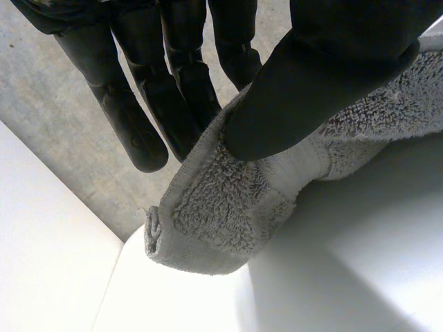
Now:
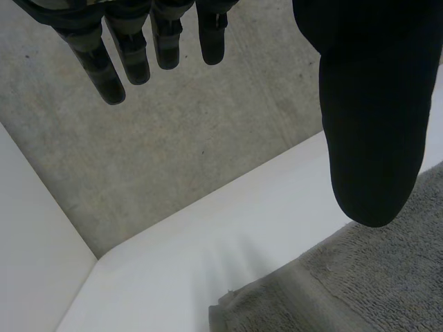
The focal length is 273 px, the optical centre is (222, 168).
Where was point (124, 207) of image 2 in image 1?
[140, 188]
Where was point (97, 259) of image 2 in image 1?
[123, 242]
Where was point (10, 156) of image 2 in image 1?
[17, 153]
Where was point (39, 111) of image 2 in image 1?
[36, 102]
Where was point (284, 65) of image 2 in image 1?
[281, 12]
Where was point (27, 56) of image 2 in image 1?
[11, 45]
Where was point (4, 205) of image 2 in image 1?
[22, 200]
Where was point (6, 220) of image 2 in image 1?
[28, 215]
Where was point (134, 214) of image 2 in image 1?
[152, 193]
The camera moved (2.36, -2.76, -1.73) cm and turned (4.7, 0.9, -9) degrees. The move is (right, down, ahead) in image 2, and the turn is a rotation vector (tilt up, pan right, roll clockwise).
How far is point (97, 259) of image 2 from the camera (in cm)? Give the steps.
Same point in image 1: (123, 242)
Lens distortion: small
With the camera's turn undone = (123, 242) rotated by (-4.7, -0.9, 9) degrees = (103, 250)
Parallax in y = 250 - 259 = -9 px, too small to triangulate
Depth by eye ≈ 65.7 cm
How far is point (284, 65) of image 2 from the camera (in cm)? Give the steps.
Same point in image 1: (281, 12)
Lens distortion: small
With the camera's turn undone = (281, 12) rotated by (-4.7, -0.9, 9) degrees = (295, 51)
Parallax in y = 51 - 65 = -14 px
Pixels from centre = 51 - 168 = -117 px
Depth = (focal length × move down - pixels from centre × move ahead) / parallax = (273 × (-2.76) - (-117) × (-1.73)) / (-14) = (-753.48 - 202.41) / (-14) = -955.89 / (-14) = 68.3 cm
